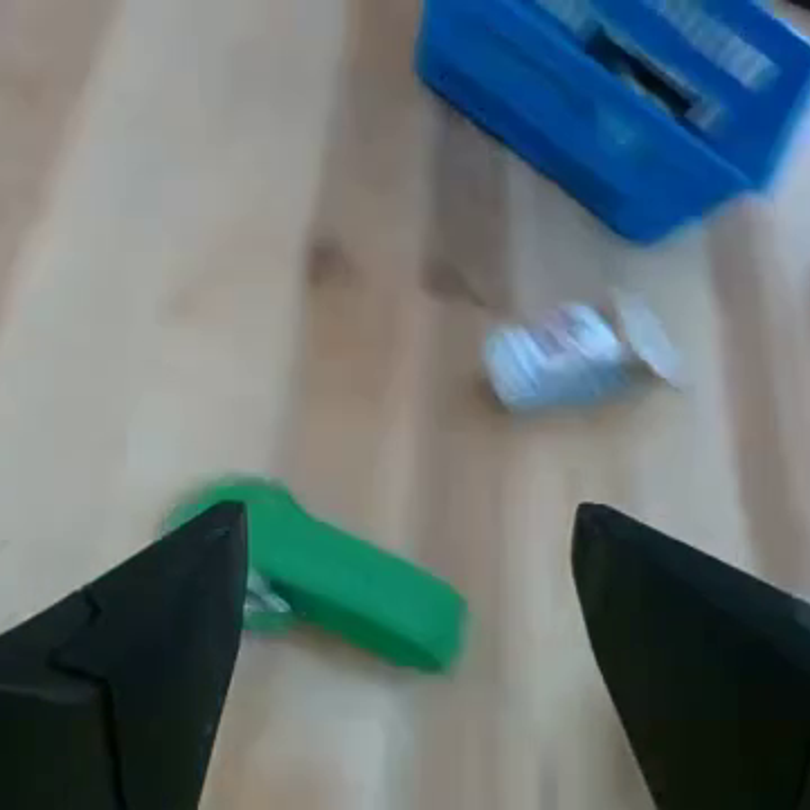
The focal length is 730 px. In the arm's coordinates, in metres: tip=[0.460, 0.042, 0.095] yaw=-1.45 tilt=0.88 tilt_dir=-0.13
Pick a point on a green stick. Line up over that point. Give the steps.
Green stick: at (331, 588)
Going straight down, the gripper lands at: (269, 648)
Offset right in the image ≈ 0.007 m
Offset up in the image ≈ 0.009 m
Image right, in the arm's axes = (cos(yaw), sin(yaw)) = (cos(-1.45), sin(-1.45)) = (0.121, -0.993)
Image up, in the arm's axes = (-sin(yaw), cos(yaw)) = (0.993, 0.121)
Move = offset right * image right + offset up * image up = 0.007 * (0.121, -0.993) + 0.009 * (0.993, 0.121) = (0.010, -0.006) m
Goal = tip + move = (0.460, 0.042) + (0.010, -0.006) = (0.470, 0.036) m
Length of the move = sqrt(0.010^2 + (-0.006)^2) = 0.012 m
Lined up already (within 0.02 m)? 0.012 < 0.02, so yes
